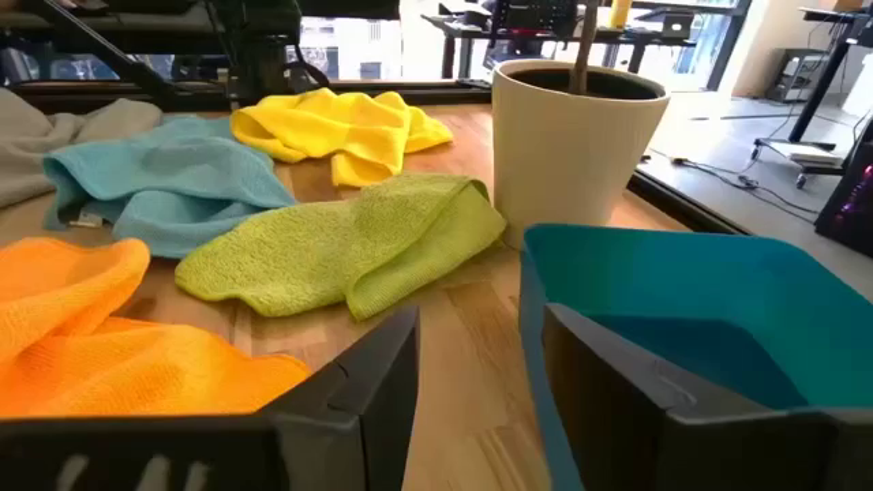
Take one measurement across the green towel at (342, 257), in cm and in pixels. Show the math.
Real span ~ 22.7 cm
Endpoints: (199, 297), (497, 215)
Span in pixels = sqrt((497 - 199)**2 + (297 - 215)**2) = 309 px
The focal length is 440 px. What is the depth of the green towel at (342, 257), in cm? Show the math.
Distance = focal length * real span / span in pixels = 440 * 22.7 / 309 = 32.3 cm
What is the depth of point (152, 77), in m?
0.594
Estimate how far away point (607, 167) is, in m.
0.322
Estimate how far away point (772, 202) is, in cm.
261.2
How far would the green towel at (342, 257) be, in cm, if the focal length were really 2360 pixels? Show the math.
Distance = focal length * real span / span in pixels = 2360 * 22.7 / 309 = 173.4 cm
